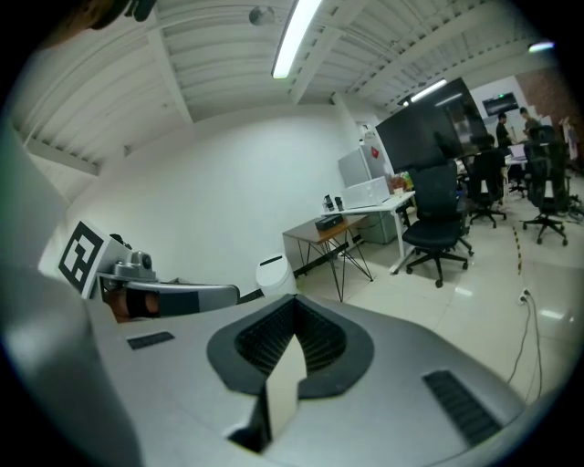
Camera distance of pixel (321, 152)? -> Roughly 2.09 meters from the viewpoint.
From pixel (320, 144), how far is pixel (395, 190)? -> 1.43 meters
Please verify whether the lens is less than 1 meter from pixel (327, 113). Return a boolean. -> false
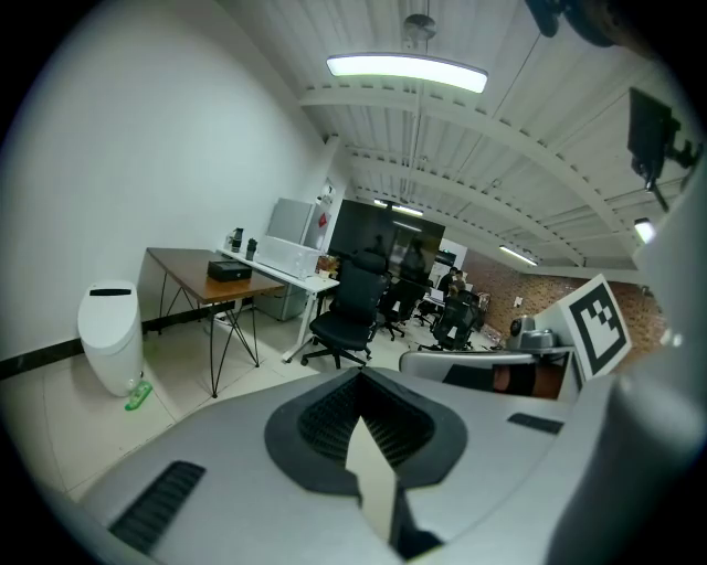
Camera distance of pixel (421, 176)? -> Roughly 2.54 meters from the viewpoint.
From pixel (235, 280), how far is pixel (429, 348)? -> 2.61 meters
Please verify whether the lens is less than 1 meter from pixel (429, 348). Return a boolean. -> false
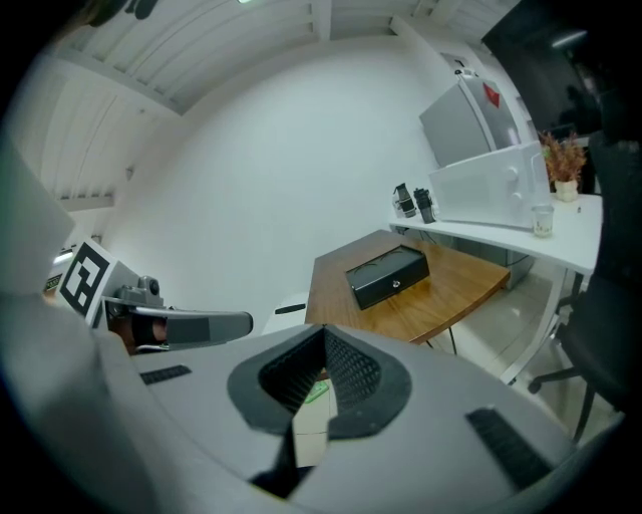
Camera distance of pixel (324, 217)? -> Roughly 1.16 meters from the viewpoint.
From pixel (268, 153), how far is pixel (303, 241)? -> 0.77 meters
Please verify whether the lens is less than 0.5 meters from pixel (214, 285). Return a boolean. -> false
